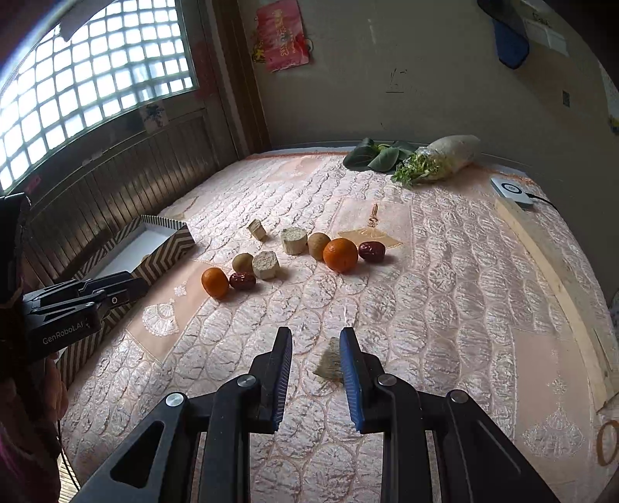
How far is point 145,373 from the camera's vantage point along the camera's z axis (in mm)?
178

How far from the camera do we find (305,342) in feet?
0.604

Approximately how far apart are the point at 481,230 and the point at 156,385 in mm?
400

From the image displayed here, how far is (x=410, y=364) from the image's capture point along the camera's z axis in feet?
0.500

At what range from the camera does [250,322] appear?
8.17 inches

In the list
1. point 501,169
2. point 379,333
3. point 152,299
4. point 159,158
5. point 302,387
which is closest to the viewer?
point 302,387

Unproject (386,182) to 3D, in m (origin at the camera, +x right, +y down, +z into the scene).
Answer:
(0.132, -0.162, 0.380)

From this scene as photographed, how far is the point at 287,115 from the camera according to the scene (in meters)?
0.693

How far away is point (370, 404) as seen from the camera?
6.9cm

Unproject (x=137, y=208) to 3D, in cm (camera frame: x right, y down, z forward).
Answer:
(-44.0, -16.7, 46.9)

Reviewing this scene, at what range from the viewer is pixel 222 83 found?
55.4 cm

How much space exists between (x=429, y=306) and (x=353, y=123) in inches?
26.38

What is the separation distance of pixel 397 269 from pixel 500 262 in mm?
126

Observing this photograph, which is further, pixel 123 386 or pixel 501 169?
pixel 501 169

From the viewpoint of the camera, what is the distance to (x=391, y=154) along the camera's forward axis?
0.393 m

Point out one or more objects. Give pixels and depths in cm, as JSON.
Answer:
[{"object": "beige chunk", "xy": [329, 364], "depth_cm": 14.3}]

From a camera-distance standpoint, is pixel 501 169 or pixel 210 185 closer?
pixel 501 169

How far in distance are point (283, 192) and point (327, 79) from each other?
48.4cm
